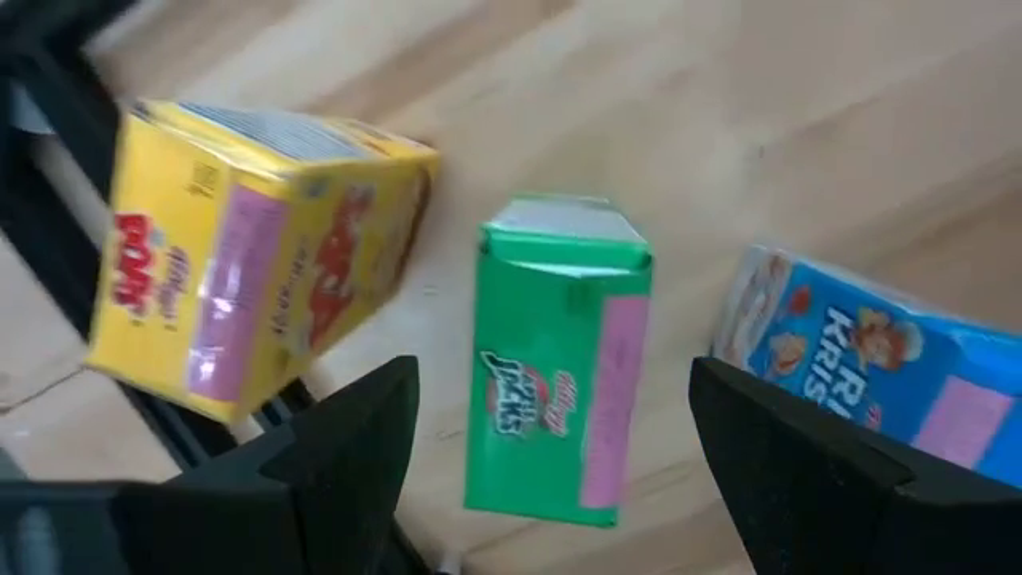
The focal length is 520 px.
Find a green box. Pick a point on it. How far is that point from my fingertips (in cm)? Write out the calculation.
Where the fingertips would meet: at (562, 382), depth ~ 11.0 cm
Green box: at (566, 256), depth ~ 10.9 cm
Ahead = object depth - fingertip depth = 10.9 - 11.0 = -0.1 cm
Right of the fingertips ~ 0.1 cm
Down from the fingertips ~ -2.7 cm
Straight-line distance = sqrt(ahead**2 + right**2 + down**2) = sqrt((-0.1)**2 + 0.1**2 + (-2.7)**2) = 2.7 cm
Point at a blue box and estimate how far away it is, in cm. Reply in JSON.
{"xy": [903, 366], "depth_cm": 12.2}
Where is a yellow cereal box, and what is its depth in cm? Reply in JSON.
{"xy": [272, 198], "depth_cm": 11.7}
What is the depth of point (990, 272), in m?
0.22
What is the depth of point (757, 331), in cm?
19.4
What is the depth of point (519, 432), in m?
0.12
